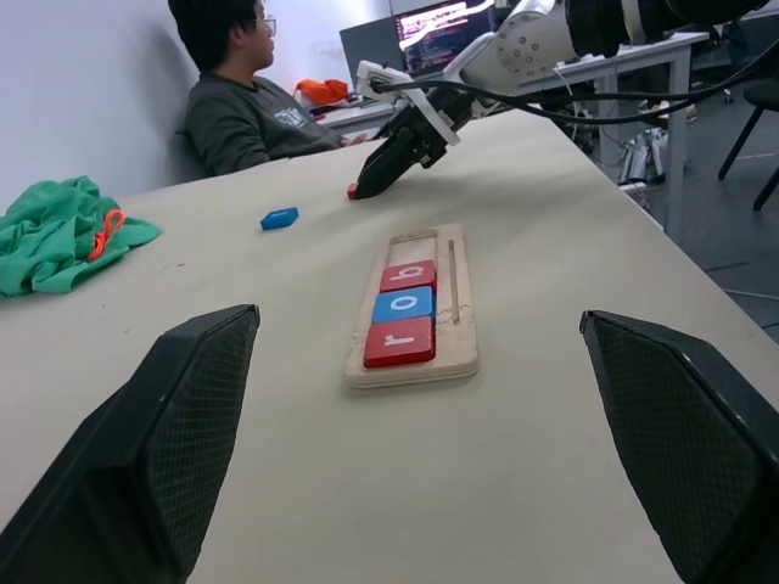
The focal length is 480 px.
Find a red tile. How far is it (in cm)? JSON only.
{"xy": [402, 341], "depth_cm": 21.3}
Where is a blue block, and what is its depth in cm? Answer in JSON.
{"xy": [412, 303], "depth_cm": 24.0}
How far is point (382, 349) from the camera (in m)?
0.210
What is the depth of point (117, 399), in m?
0.063
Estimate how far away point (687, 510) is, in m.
0.068
